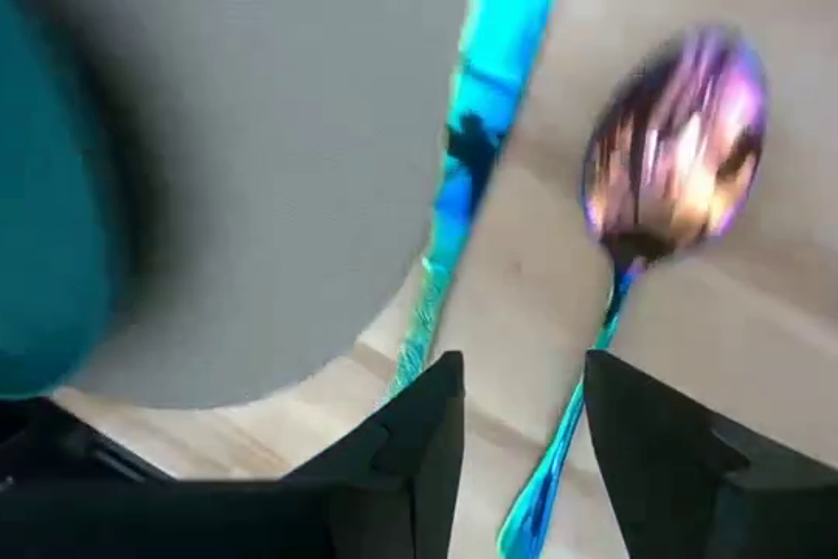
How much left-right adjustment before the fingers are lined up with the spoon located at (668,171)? I'd say 4.3 cm right.
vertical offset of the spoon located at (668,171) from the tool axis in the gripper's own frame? It's 3.6 cm up in the gripper's frame.
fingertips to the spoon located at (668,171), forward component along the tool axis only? I'd say 4.6 cm.
